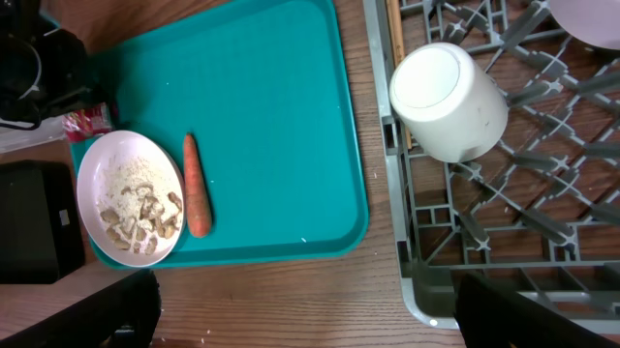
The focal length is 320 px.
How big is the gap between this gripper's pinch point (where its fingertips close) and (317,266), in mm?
287

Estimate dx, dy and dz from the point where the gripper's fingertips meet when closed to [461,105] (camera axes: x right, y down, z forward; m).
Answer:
(0.100, -0.078, 0.108)

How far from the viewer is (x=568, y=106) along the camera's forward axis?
0.267 m

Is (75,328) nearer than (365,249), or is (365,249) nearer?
(75,328)

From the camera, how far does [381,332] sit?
0.355 meters

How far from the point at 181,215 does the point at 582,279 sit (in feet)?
1.384

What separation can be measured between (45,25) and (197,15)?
15.5 cm

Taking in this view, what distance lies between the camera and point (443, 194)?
315 millimetres

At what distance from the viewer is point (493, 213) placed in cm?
30.5

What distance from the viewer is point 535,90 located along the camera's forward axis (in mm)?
224

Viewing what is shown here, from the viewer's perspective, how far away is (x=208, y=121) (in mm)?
393

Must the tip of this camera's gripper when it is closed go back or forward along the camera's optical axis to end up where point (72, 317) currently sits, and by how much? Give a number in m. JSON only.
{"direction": "back", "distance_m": 0.031}

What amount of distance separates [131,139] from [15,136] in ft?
0.795

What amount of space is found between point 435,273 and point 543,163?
0.444ft

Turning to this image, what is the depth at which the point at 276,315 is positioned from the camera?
39.4 centimetres

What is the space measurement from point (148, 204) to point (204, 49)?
0.700ft

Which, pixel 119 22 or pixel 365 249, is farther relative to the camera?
pixel 119 22

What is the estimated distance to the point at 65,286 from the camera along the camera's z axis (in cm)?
51.1

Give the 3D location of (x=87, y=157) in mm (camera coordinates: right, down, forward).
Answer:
(-305, -22, 433)

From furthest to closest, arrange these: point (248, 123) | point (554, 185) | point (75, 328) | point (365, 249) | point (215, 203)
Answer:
point (215, 203) → point (248, 123) → point (365, 249) → point (554, 185) → point (75, 328)

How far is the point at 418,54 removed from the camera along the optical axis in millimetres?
215

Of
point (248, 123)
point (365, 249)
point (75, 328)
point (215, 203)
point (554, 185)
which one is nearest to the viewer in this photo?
point (75, 328)

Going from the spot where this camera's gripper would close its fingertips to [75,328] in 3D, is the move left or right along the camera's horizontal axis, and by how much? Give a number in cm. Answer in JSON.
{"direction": "left", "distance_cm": 4.6}

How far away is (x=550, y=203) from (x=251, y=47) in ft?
1.143

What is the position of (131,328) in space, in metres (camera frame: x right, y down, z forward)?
(-0.046, 0.041, 0.081)

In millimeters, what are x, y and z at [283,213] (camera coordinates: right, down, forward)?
(-28, 48, 375)

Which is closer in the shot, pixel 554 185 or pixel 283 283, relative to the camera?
pixel 554 185
